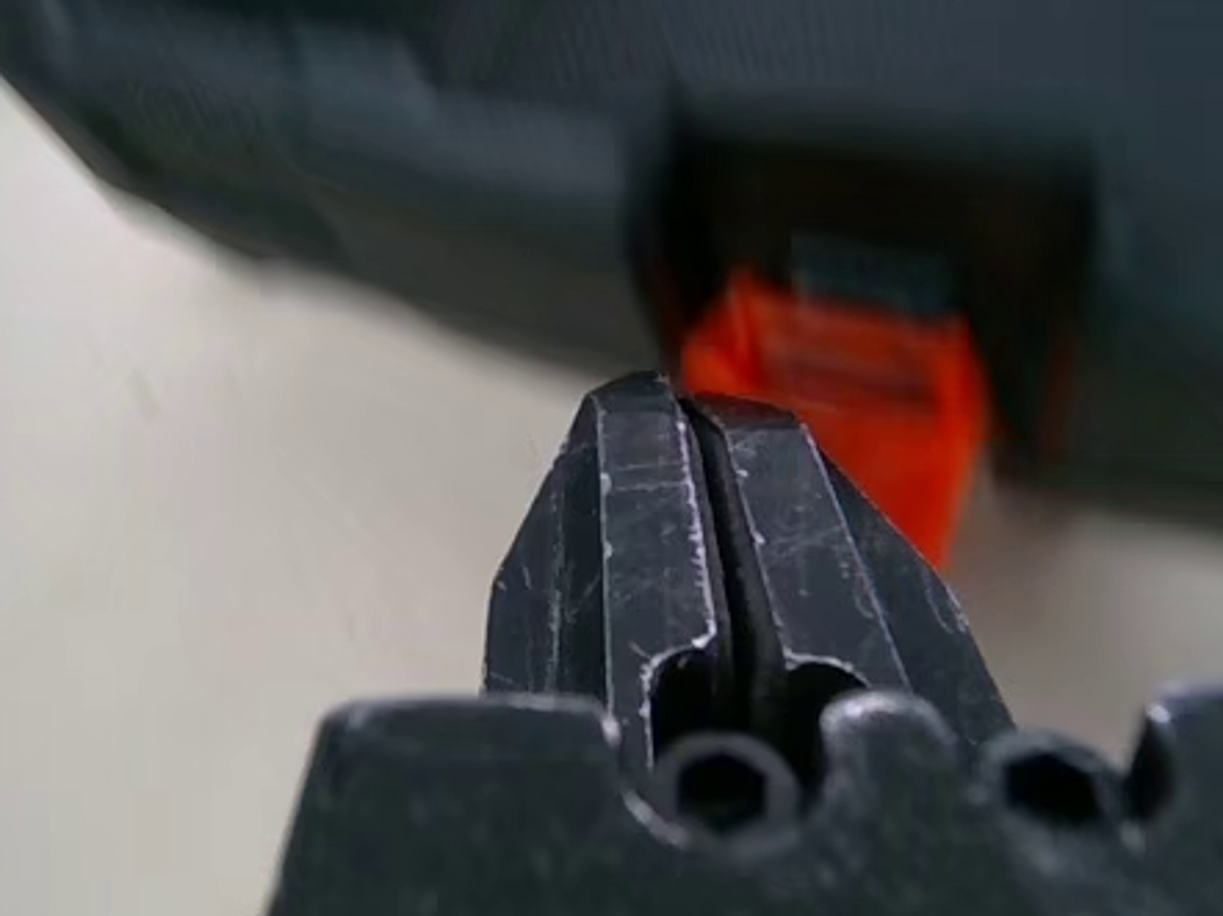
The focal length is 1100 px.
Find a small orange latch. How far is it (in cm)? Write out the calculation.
Pixel: (886, 388)
Endpoints: (728, 285), (976, 461)
Apparent size = √((976 − 728)² + (461 − 285)²) = 304 px
Physical size ≈ 2.9 cm
Distance from the camera = focal length × physical size ÷ apparent size = 1100 × 2.9 ÷ 304 = 10.5 cm
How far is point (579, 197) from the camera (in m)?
0.09
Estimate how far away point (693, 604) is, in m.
0.07
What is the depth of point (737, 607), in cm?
6.9
